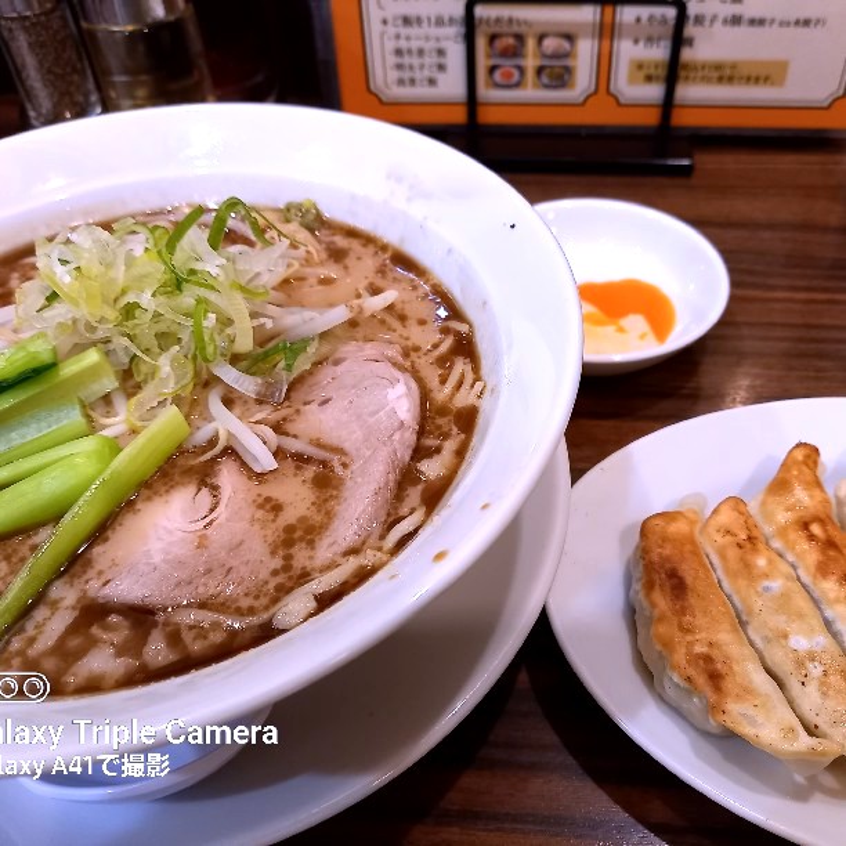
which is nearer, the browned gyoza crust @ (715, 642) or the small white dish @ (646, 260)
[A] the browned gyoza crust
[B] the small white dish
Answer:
A
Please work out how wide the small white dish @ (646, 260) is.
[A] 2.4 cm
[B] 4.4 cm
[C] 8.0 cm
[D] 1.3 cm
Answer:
C
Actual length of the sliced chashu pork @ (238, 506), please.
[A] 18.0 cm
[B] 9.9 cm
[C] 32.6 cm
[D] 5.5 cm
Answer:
B
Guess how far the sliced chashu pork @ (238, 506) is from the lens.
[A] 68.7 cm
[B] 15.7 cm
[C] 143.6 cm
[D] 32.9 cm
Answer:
D
